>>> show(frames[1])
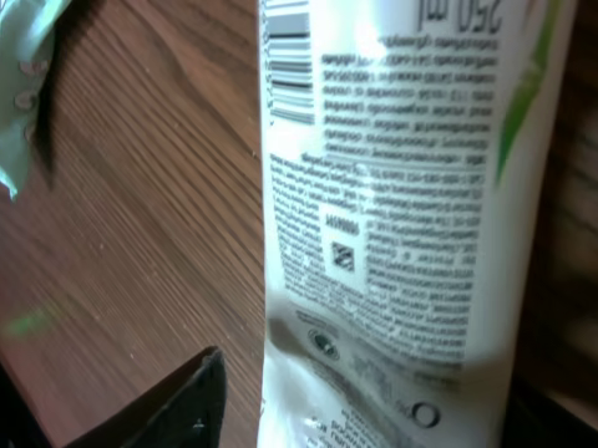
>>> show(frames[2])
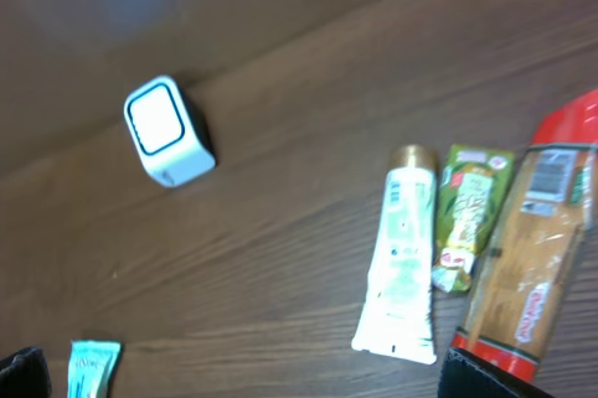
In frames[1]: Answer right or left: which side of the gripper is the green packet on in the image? left
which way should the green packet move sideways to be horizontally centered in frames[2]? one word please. left
